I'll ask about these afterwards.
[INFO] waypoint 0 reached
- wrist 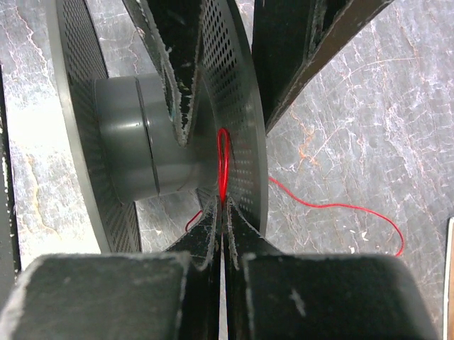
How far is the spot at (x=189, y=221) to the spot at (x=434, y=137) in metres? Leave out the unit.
0.355
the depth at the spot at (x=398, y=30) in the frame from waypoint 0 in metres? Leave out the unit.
0.373
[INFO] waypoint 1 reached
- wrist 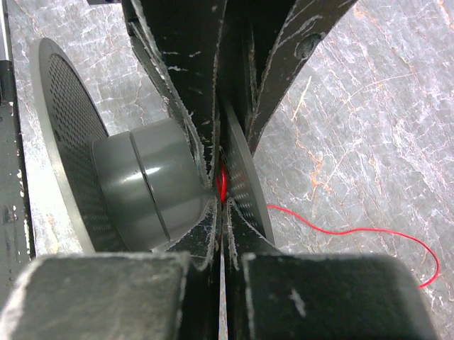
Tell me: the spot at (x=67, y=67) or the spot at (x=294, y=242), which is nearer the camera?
spot at (x=67, y=67)
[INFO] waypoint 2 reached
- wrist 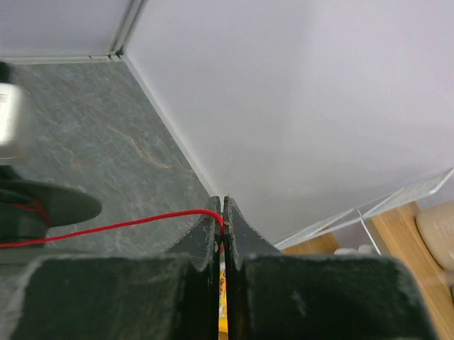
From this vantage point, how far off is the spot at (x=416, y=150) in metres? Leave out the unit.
0.461
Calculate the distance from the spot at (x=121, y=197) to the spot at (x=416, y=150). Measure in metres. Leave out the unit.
0.566
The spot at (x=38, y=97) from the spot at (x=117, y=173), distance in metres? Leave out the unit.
0.229
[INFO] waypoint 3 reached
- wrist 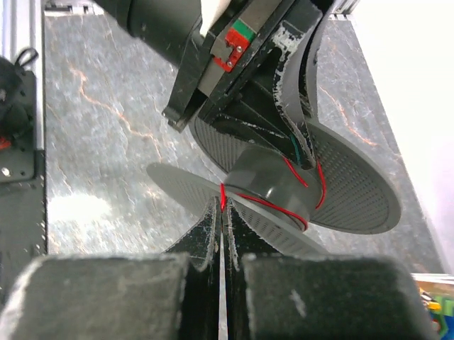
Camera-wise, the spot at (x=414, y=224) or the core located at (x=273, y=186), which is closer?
core located at (x=273, y=186)
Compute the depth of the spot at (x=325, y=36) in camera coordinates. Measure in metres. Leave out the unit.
0.673
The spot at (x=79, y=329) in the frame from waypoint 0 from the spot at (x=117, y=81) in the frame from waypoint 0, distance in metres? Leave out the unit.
0.134
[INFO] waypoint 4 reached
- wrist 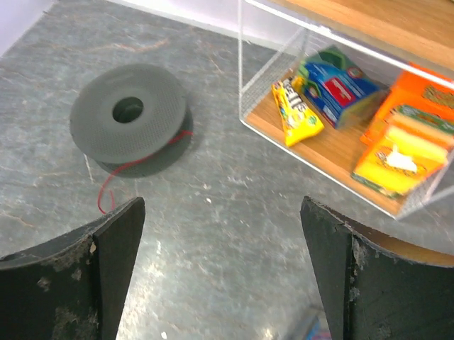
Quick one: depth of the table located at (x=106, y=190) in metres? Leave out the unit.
0.479
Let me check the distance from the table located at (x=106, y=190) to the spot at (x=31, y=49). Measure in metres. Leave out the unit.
0.431
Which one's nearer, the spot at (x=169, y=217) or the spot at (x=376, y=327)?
spot at (x=376, y=327)
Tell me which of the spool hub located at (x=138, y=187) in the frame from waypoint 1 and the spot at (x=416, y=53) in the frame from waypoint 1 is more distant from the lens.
spot at (x=416, y=53) in the frame from waypoint 1
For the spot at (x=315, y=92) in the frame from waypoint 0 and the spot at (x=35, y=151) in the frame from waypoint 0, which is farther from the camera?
spot at (x=315, y=92) in the frame from waypoint 0
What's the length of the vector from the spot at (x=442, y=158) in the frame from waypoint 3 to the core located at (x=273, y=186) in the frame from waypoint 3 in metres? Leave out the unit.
0.545
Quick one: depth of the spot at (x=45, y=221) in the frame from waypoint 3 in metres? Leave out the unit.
0.422
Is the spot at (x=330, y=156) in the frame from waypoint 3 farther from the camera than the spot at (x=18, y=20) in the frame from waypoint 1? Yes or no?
no
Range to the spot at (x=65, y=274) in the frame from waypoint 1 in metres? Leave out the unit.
0.033
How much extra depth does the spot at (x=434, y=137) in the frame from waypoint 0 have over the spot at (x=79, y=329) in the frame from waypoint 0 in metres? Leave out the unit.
0.352
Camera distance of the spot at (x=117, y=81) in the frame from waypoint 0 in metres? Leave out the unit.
0.140
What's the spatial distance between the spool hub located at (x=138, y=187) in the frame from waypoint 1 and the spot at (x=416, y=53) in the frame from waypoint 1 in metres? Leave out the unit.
0.438
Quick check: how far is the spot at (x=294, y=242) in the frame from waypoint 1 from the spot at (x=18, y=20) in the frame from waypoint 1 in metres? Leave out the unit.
0.387
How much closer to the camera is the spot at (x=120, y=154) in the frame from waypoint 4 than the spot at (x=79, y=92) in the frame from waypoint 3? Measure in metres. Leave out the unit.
0.066
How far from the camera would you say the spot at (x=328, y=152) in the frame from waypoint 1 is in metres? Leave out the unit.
0.334
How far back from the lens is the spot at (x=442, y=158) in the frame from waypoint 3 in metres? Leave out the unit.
0.561
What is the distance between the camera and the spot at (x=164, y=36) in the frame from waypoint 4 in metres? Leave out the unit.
0.619
